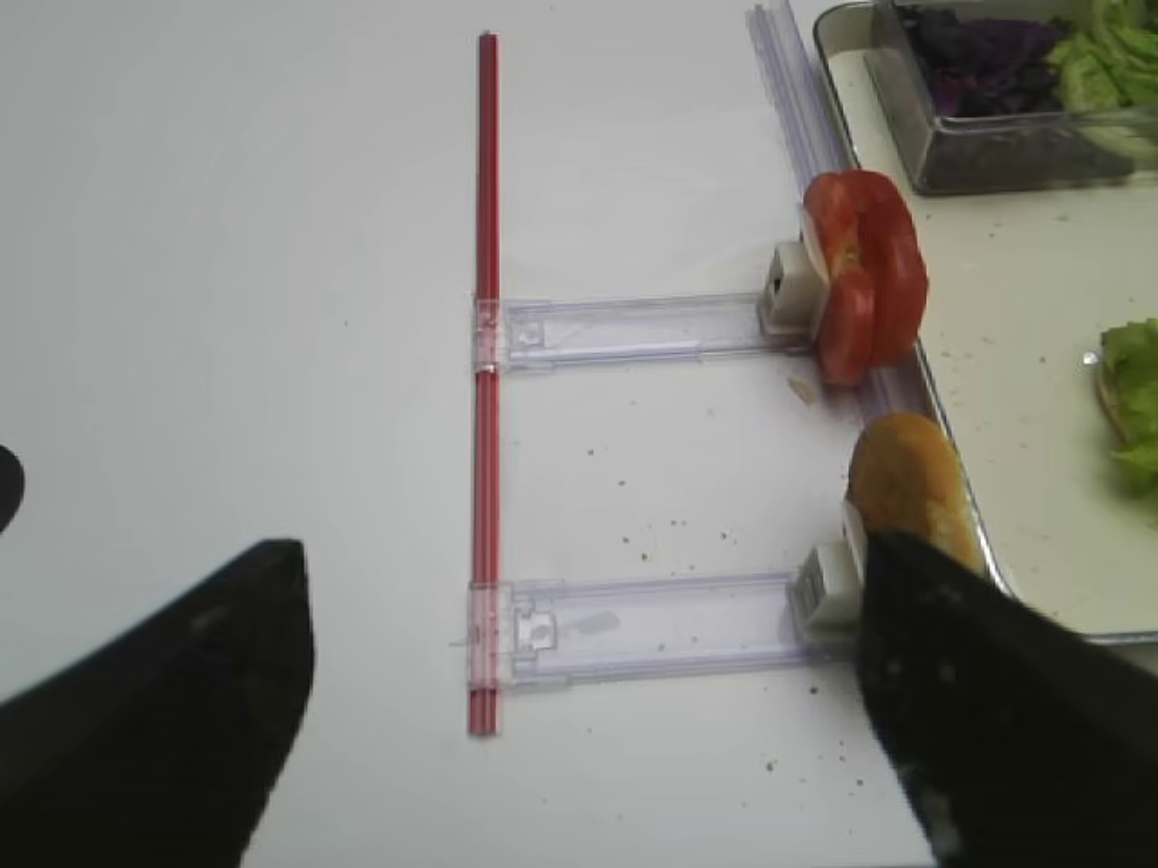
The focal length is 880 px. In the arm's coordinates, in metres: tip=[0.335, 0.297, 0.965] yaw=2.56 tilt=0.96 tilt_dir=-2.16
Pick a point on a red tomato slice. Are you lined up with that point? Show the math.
Red tomato slice: at (845, 326)
Spot straight below the gripper: (574, 824)
Offset right in the picture ≈ 0.106 m
Offset up in the picture ≈ 0.168 m
Picture right, in the arm's axes = (cos(yaw), sin(yaw)) = (cos(2.56), sin(2.56)) = (-0.836, 0.549)
Picture up, in the arm's axes = (-sin(yaw), cos(yaw)) = (-0.549, -0.836)
Move = offset right · picture right + offset up · picture up = 0.106 · (-0.836, 0.549) + 0.168 · (-0.549, -0.836) = (-0.181, -0.082) m
New position = tip + move = (0.335, 0.297) + (-0.181, -0.082) = (0.154, 0.215) m
Length of the move = √((-0.181)² + (-0.082)²) = 0.199 m
Lined up (within 0.02 m)? 0.199 ≥ 0.02, so no
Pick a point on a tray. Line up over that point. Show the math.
Tray: at (1039, 270)
Spot straight below the gripper: (574, 824)
Offset right in the picture ≈ 0.220 m
Offset up in the picture ≈ 0.234 m
Picture right, in the arm's axes = (cos(yaw), sin(yaw)) = (cos(2.56), sin(2.56)) = (-0.836, 0.549)
Picture up, in the arm's axes = (-sin(yaw), cos(yaw)) = (-0.549, -0.836)
Move = offset right · picture right + offset up · picture up = 0.220 · (-0.836, 0.549) + 0.234 · (-0.549, -0.836) = (-0.312, -0.075) m
New position = tip + move = (0.335, 0.297) + (-0.312, -0.075) = (0.023, 0.222) m
Length of the move = √((-0.312)² + (-0.075)²) = 0.321 m
Lined up already (within 0.02 m)? 0.321 ≥ 0.02, so no
